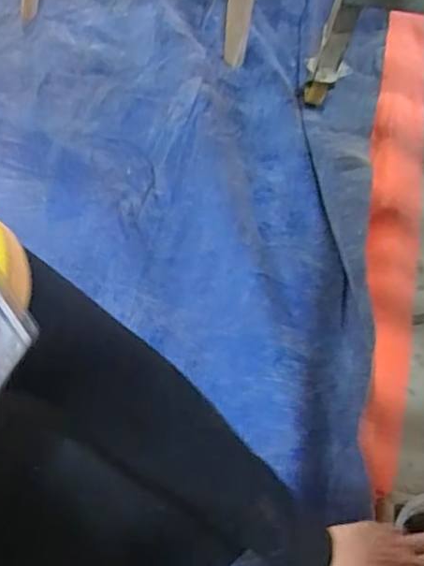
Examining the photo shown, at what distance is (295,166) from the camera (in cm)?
108.7

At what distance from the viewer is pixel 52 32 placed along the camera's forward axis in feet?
4.129

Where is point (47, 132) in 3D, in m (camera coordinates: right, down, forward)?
(-0.318, -0.278, 1.078)

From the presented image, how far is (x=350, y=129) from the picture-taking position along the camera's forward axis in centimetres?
113.1

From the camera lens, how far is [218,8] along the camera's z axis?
130.3 centimetres

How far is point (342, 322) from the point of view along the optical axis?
902 mm

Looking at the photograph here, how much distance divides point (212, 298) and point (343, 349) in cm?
21.5

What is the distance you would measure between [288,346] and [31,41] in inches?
33.85

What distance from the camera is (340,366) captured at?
865mm

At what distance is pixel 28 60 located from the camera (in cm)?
120.4

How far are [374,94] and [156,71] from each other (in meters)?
0.437

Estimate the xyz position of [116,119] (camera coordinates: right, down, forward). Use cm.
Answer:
(-19.5, -31.4, 114.0)

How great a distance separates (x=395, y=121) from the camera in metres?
1.209

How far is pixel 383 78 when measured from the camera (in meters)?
1.259

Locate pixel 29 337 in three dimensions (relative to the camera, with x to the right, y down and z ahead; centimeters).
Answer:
(-8.4, 2.6, 24.8)

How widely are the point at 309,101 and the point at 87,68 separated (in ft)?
1.511

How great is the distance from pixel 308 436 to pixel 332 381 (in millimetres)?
106
